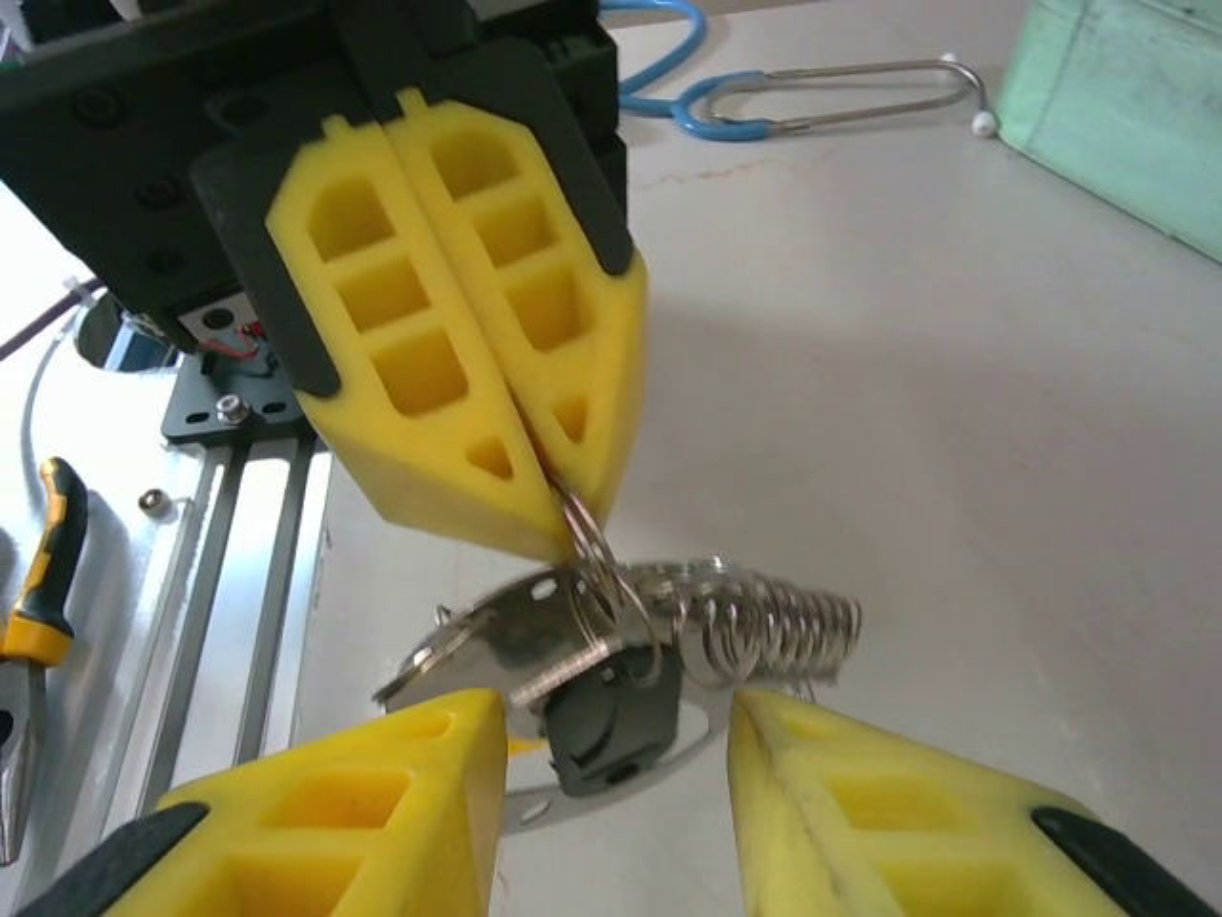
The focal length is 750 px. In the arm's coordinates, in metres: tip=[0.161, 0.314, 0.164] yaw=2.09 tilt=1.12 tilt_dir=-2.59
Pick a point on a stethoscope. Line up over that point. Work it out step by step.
Stethoscope: at (722, 128)
Where the gripper would land: (647, 897)
Offset right in the image: about 0.054 m
Offset up in the image: about 0.393 m
Image right, in the arm's axes = (cos(yaw), sin(yaw)) = (cos(2.09), sin(2.09)) = (-0.496, 0.868)
Image up, in the arm's axes = (-sin(yaw), cos(yaw)) = (-0.868, -0.496)
Move = offset right * image right + offset up * image up = 0.054 * (-0.496, 0.868) + 0.393 * (-0.868, -0.496) = (-0.368, -0.148) m
Target = tip + move = (0.161, 0.314) + (-0.368, -0.148) = (-0.207, 0.166) m
Distance to move = sqrt((-0.368)^2 + (-0.148)^2) = 0.397 m
Lined up before moving (within 0.02 m)? 0.397 >= 0.02, so no
